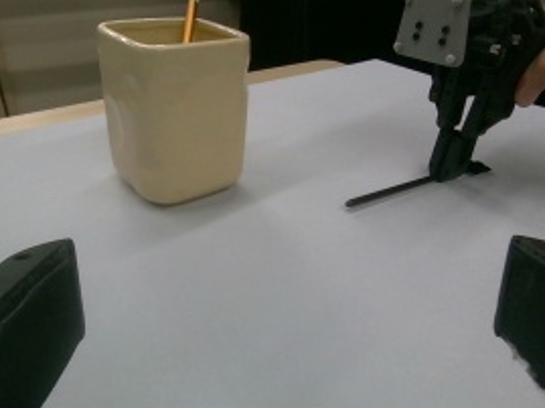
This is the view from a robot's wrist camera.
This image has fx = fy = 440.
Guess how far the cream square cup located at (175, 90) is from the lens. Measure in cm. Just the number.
26.3
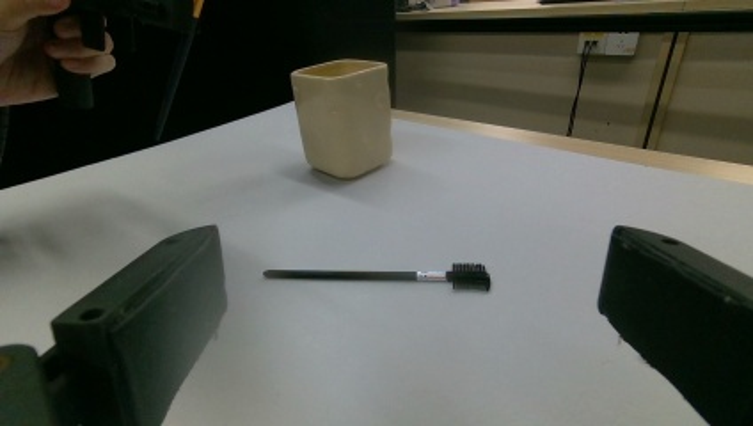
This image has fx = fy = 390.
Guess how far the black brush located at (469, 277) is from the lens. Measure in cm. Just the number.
26.3
